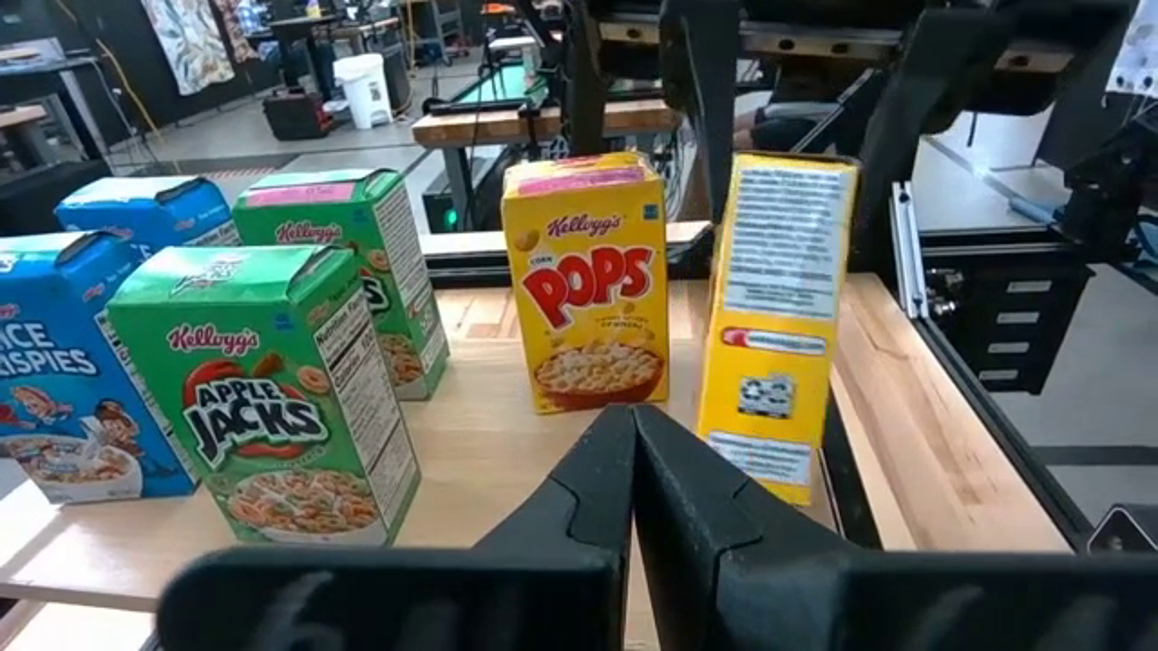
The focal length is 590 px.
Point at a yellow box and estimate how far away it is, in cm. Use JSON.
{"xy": [581, 201], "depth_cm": 24.3}
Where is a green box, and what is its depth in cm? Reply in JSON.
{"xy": [243, 326], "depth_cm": 17.7}
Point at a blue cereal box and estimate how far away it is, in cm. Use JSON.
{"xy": [85, 442], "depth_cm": 25.0}
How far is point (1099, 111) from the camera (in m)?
3.258
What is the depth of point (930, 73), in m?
0.212
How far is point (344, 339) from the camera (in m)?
0.193
